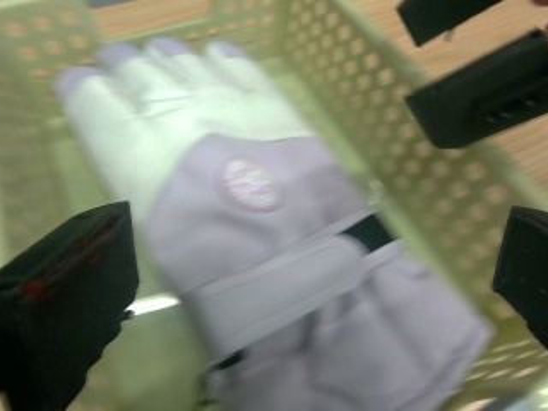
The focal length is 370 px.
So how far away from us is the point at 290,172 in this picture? 0.18 m
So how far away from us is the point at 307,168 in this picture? 0.18 m
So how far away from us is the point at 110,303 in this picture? 0.07 m
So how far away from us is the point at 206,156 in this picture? 0.17 m
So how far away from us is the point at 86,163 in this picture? 0.25 m
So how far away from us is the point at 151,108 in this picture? 0.18 m
